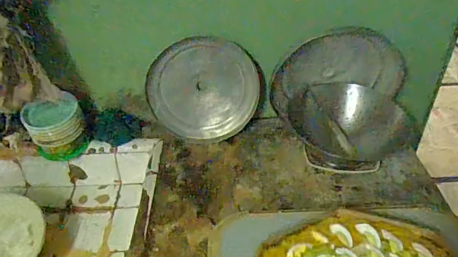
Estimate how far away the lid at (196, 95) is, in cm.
86.1
